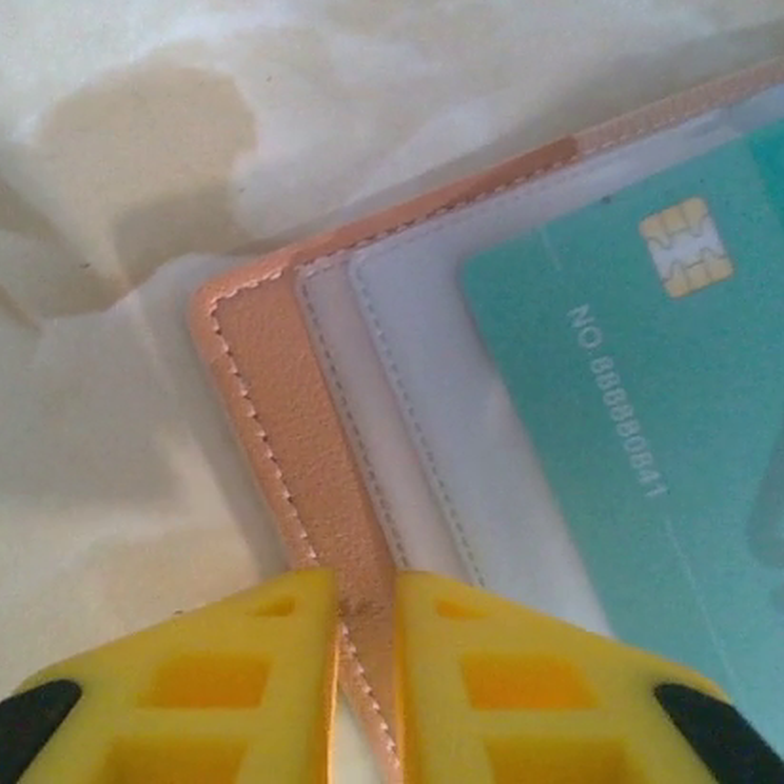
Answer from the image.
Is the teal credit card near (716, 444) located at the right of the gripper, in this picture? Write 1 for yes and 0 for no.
1
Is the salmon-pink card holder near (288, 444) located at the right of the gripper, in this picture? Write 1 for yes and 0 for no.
0
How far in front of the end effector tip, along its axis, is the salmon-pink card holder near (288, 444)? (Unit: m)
Around 0.012 meters forward.
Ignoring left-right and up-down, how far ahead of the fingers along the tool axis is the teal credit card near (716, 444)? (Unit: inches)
Around 0.5 inches to go.
